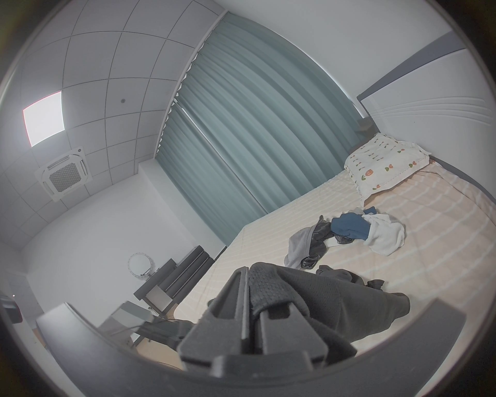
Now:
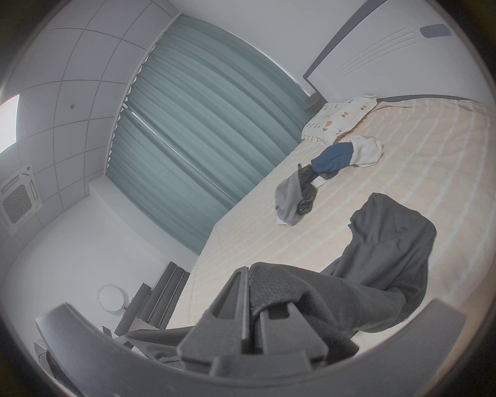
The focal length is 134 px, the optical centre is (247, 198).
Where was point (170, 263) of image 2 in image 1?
[199, 246]
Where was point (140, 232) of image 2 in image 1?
[178, 214]
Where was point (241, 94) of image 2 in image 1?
[288, 106]
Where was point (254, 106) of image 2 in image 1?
[301, 120]
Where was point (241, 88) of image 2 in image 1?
[289, 99]
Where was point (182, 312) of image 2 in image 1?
[194, 298]
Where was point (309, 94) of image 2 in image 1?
[362, 116]
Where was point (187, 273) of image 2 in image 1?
[211, 259]
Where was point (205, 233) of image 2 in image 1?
[235, 228]
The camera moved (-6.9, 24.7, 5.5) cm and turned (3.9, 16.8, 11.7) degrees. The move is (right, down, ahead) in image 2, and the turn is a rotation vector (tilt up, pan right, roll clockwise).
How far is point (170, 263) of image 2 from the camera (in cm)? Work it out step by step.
Same point in image 1: (199, 246)
Lens distortion: too large to triangulate
Estimated depth ≈ 223.3 cm
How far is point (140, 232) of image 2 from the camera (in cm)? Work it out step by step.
Same point in image 1: (178, 214)
Lens distortion: too large to triangulate
Estimated depth ≈ 213.0 cm
